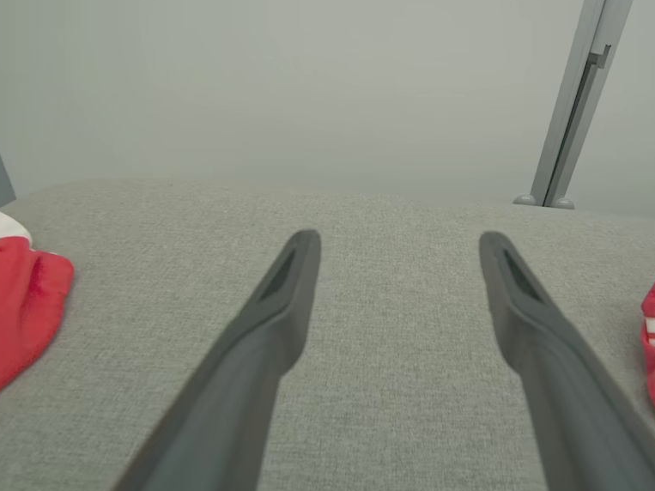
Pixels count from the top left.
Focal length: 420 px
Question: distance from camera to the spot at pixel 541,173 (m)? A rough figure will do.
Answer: About 0.67 meters

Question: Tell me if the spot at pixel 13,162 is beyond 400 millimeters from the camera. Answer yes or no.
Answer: Yes

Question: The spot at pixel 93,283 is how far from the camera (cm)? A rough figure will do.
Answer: About 31 centimeters

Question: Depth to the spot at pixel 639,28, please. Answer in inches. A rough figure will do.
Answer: About 20 inches

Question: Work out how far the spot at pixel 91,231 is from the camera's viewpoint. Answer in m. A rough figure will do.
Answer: About 0.38 meters

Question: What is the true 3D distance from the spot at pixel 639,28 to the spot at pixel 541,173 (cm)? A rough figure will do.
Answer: About 27 centimeters

